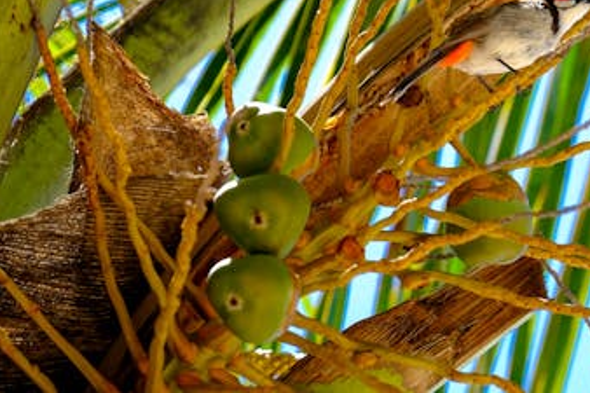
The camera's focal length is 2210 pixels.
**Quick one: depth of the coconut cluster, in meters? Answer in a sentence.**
The range from the camera to the coconut cluster is 1.52 m.

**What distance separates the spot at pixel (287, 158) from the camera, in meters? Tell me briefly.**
The depth of the spot at pixel (287, 158) is 1.58 m.

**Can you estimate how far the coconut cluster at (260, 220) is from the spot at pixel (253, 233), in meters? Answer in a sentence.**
The direct distance between the spot at pixel (253, 233) and the coconut cluster at (260, 220) works out to 0.01 m.

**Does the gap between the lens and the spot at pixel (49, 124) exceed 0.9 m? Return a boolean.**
true

